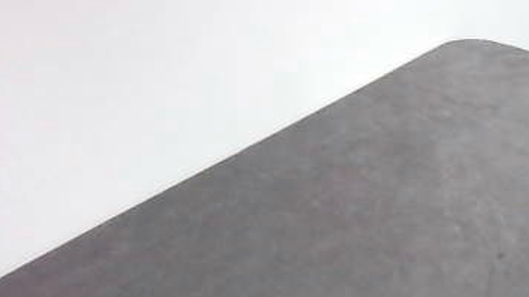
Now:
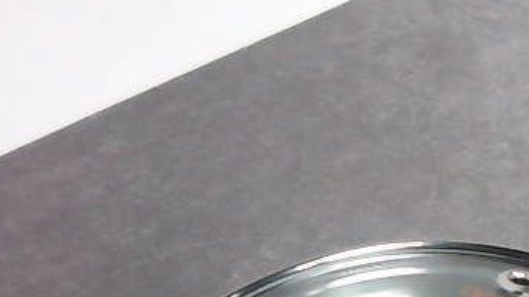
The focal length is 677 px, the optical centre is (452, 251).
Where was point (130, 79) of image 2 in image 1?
[135, 190]
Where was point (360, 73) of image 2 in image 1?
[332, 172]
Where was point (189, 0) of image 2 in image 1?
[183, 121]
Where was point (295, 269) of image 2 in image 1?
out of view
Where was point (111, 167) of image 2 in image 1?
[121, 268]
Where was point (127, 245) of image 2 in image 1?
out of view
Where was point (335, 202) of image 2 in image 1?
[312, 286]
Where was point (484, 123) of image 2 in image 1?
[439, 210]
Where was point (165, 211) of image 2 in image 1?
out of view
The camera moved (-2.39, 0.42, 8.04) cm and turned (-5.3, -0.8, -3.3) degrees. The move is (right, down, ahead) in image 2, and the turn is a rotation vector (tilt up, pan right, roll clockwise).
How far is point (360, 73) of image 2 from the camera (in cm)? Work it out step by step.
Match in image 1: (332, 172)
Lens distortion: small
Without the rotation = (332, 172) rotated by (5.3, 0.8, 3.3) degrees = (347, 101)
Shift in y = 101 - 73 = 28 px
Pixels from centre = 101 - 251 = -150 px
Depth = (focal length × move down - pixels from centre × move ahead) / shift = (677 × 0.42 - (-150) × 8.04) / 28 = (284.34 - (-1206)) / 28 = 1490.34 / 28 = 53.2 cm
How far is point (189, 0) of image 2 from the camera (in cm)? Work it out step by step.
Match in image 1: (183, 121)
Lens distortion: small
Without the rotation = (183, 121) rotated by (5.3, 0.8, 3.3) degrees = (198, 40)
Shift in y = 40 - 0 = 40 px
Pixels from centre = 40 - 251 = -211 px
Depth = (focal length × move down - pixels from centre × move ahead) / shift = (677 × 0.42 - (-211) × 8.04) / 40 = (284.34 - (-1696.44)) / 40 = 1980.78 / 40 = 49.5 cm
